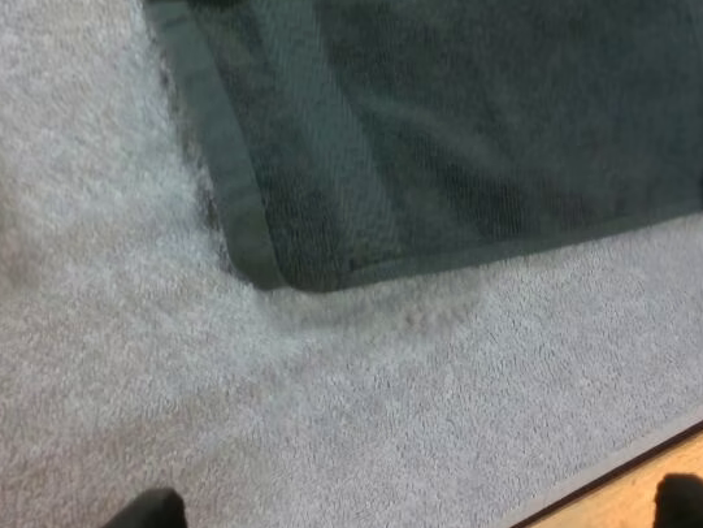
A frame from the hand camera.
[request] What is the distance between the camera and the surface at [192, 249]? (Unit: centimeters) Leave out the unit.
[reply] 32.6
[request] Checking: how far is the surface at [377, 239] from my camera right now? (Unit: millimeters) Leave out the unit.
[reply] 334
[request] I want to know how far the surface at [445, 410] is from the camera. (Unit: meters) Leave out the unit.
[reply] 0.347
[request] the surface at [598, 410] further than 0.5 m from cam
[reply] Nope
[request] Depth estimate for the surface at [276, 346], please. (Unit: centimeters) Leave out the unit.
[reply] 33.0
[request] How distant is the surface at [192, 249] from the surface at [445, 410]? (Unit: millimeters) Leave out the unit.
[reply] 129
